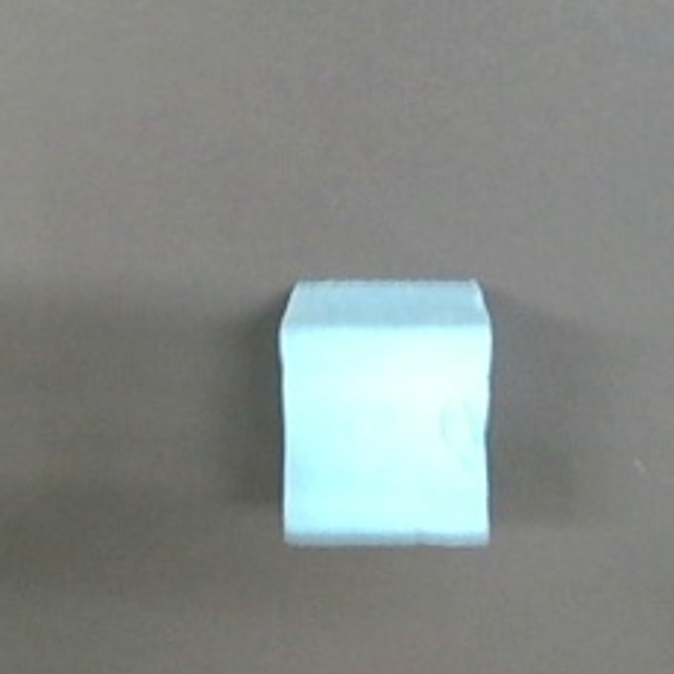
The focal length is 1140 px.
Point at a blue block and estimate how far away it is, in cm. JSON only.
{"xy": [382, 358], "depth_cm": 31.3}
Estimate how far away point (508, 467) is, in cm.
37.9
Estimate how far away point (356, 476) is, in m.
0.32
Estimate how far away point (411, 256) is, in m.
0.37
